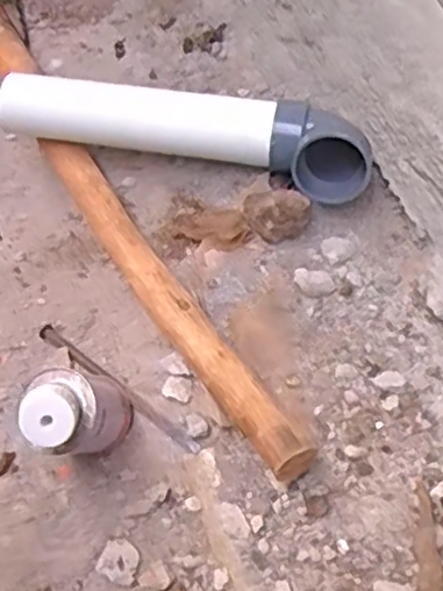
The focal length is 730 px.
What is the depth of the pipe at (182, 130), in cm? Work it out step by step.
Endpoints: (3, 81), (371, 166)
Real size: about 35.2 cm
Apparent size = sqrt((371 - 3)^2 + (166 - 81)^2) = 378 px
Distance = focal length * real size / apparent size = 730 * 35.2 / 378 = 68.0 cm
